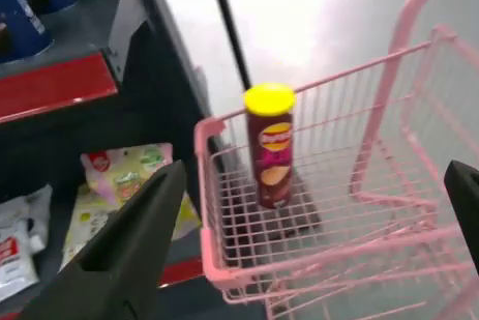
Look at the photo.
### Asked which side of the blue white-lidded can at pixel [4, 28] the yellow lid at pixel [269, 96] is on, which answer would be the truth, right or left?
right

### To line the blue white-lidded can at pixel [4, 28] up horizontally with the yellow lid at pixel [269, 96] in the image, which way should it not slide, left or right?
left

